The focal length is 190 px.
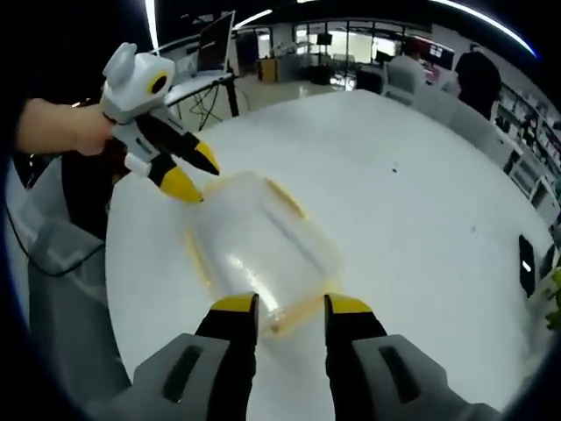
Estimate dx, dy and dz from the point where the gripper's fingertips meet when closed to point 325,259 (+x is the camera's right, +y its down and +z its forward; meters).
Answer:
(0.035, 0.002, 0.094)

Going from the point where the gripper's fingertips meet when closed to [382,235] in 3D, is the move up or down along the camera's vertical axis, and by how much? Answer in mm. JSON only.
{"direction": "up", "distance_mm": 24}

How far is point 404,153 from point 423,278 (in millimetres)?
311

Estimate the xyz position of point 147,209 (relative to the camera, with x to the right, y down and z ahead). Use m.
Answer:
(-0.283, -0.007, 0.298)

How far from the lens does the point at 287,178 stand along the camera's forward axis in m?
0.319

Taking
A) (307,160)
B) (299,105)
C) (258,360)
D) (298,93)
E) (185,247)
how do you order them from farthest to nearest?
(298,93), (299,105), (307,160), (185,247), (258,360)

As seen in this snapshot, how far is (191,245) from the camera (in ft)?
0.797

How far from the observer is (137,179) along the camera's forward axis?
0.377 metres

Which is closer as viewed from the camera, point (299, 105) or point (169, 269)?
point (169, 269)

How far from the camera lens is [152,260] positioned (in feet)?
0.743

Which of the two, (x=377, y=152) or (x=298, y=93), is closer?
(x=377, y=152)

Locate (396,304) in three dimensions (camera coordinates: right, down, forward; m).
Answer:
(0.129, 0.109, 0.173)

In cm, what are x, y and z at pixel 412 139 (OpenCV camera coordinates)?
(35.9, -21.0, 41.8)

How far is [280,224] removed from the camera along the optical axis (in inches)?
10.19

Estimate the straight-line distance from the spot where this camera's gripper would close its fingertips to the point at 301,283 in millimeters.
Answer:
80

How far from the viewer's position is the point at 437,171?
12.82 inches

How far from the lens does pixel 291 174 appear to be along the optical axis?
32.6cm

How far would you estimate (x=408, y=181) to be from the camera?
0.999ft

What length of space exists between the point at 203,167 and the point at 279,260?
0.152m

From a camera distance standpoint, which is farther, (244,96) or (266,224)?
(244,96)

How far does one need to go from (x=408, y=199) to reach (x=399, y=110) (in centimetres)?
58.5

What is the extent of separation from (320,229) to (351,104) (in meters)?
0.589

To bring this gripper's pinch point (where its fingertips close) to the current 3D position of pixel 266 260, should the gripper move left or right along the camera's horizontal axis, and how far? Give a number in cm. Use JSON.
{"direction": "left", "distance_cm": 3.8}

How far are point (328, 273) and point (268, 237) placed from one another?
0.091 m

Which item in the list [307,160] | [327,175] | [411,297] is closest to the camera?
[411,297]

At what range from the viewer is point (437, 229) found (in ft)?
0.758
